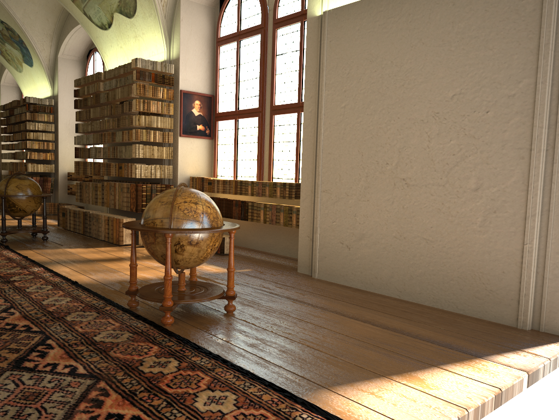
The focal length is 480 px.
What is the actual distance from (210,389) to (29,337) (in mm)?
1988

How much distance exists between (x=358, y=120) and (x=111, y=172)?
643cm

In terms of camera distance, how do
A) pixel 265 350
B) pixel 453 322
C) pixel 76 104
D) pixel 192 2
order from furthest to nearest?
pixel 76 104
pixel 192 2
pixel 453 322
pixel 265 350

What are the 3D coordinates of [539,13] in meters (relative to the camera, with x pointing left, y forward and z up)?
(-2.67, 4.97, 2.11)

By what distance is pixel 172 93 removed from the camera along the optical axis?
10.3 metres

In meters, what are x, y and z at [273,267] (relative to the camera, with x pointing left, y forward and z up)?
(0.10, 8.20, -0.81)

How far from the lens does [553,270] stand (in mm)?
5038

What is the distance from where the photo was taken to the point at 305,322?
5179 mm

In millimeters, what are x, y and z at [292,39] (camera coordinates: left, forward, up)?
(-250, 9061, 3375)

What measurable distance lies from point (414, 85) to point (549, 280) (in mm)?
2770

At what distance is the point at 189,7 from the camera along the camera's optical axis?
410 inches

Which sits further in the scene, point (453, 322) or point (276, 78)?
point (276, 78)

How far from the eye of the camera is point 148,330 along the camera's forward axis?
467 centimetres

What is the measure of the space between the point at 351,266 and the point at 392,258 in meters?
0.71

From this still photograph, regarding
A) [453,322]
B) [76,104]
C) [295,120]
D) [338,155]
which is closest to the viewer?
[453,322]

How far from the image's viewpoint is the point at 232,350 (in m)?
4.28

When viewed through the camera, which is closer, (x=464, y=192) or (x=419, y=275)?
(x=464, y=192)

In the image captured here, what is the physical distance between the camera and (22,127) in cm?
1612

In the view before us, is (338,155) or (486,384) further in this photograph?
(338,155)

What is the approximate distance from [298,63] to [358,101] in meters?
2.66

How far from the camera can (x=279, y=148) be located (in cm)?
945

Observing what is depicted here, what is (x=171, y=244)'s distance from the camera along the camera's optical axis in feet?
16.3

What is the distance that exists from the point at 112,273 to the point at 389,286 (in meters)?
4.10
